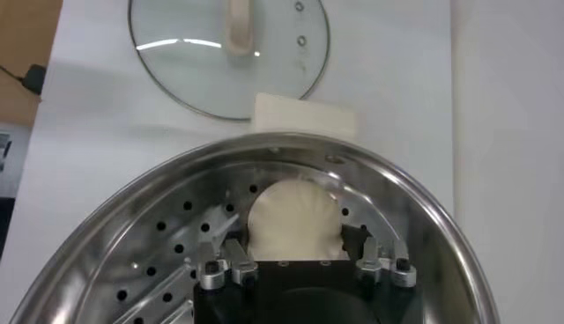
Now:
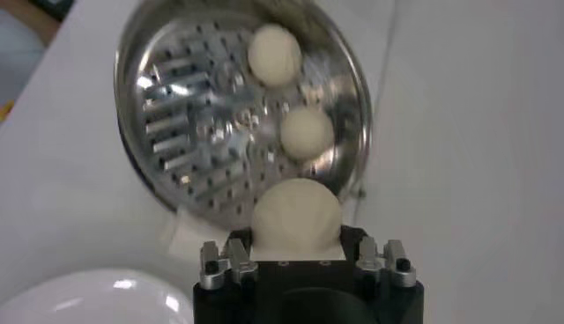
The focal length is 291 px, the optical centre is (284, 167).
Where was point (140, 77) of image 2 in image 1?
out of view
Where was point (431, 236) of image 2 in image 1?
out of view
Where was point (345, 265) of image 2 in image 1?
on the gripper
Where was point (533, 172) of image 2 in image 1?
out of view
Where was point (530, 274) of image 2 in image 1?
out of view
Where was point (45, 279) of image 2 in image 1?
out of view
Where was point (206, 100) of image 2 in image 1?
out of view
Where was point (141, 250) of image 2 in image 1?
out of view
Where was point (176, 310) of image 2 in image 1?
out of view
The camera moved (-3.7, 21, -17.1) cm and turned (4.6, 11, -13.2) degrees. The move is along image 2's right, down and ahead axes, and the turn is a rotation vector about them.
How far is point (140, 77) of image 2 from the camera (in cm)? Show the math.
Match in image 1: out of view, so can't triangulate
Depth by eye: about 32.6 cm
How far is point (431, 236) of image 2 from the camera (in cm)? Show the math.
Match in image 1: out of view, so can't triangulate
Depth by eye: about 46.9 cm
